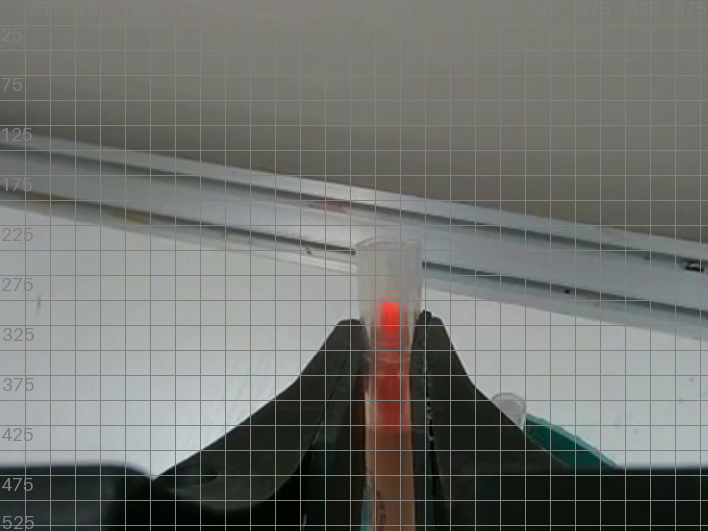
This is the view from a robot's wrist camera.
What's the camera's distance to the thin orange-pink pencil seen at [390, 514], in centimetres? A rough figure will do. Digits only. 13
